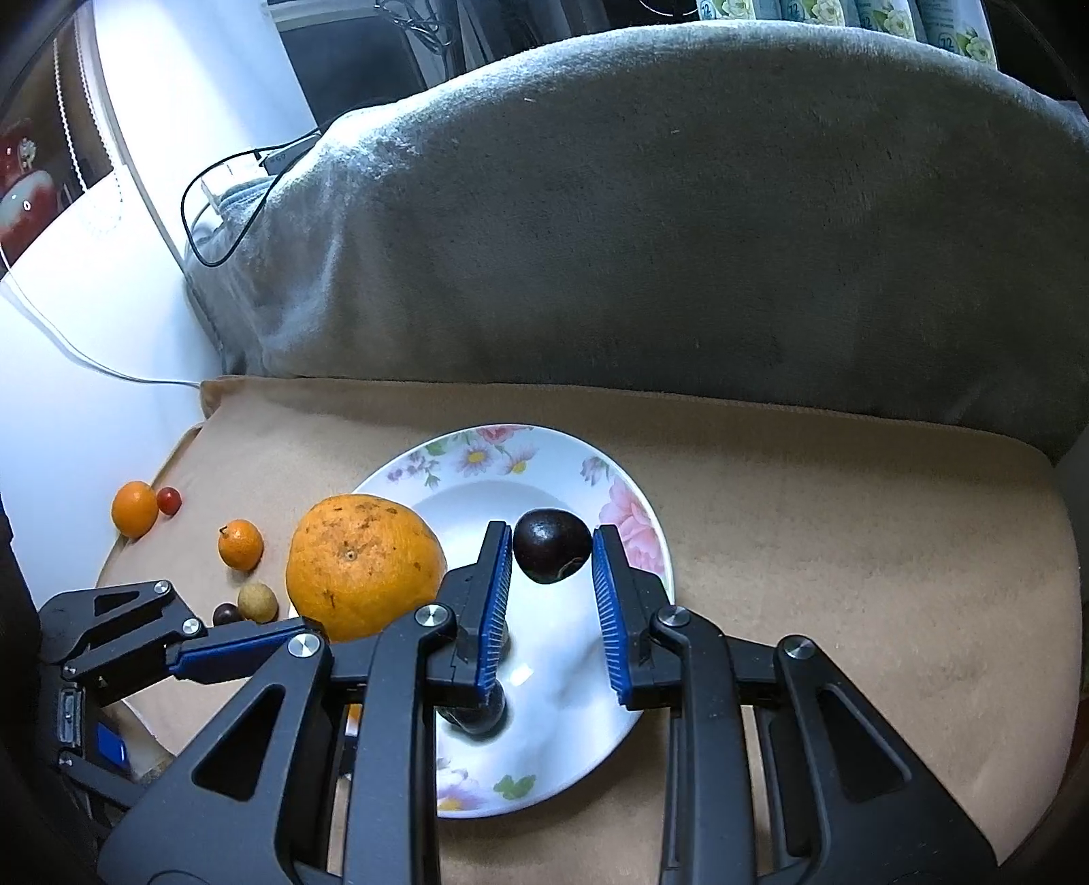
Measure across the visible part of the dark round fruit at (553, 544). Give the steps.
Actual size ≈ 2.2 cm
Edge pixels: (553, 508), (553, 583)
Size in the image = 583 − 508 = 75 px
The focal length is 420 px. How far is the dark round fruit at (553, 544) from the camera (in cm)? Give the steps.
Depth = focal length × actual size / size in the image = 420 × 2.2 / 75 = 12.3 cm
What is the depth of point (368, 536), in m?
0.151
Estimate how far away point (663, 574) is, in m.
0.134
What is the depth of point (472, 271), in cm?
19.4
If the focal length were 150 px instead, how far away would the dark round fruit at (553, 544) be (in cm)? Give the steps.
Depth = focal length × actual size / size in the image = 150 × 2.2 / 75 = 4.4 cm
